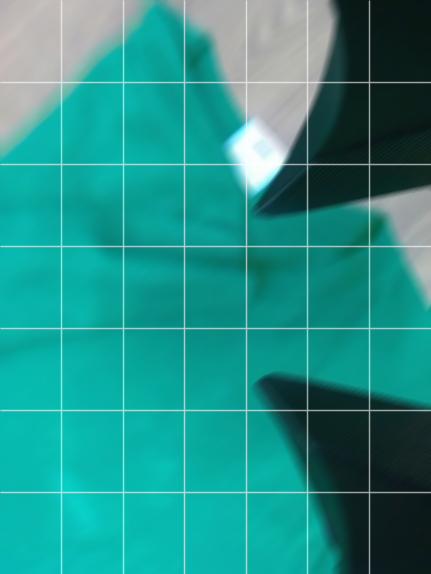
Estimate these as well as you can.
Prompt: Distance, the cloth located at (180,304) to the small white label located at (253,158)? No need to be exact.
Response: 4 inches

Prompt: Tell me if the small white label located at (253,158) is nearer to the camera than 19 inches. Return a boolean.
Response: true

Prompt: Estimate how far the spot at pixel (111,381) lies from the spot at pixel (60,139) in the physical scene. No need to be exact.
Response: 6 inches

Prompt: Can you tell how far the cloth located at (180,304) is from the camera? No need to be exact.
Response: 9 inches

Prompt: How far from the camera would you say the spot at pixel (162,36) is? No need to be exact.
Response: 8 inches

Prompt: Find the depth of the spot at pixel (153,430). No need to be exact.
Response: 9 inches

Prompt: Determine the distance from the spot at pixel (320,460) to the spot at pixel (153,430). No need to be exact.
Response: 6 inches

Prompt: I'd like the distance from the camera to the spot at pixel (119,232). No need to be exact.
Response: 8 inches

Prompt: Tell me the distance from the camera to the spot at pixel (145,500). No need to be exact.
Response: 9 inches

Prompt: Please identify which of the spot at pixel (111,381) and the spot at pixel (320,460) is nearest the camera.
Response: the spot at pixel (320,460)

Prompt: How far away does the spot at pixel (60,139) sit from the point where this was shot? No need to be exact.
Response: 8 inches

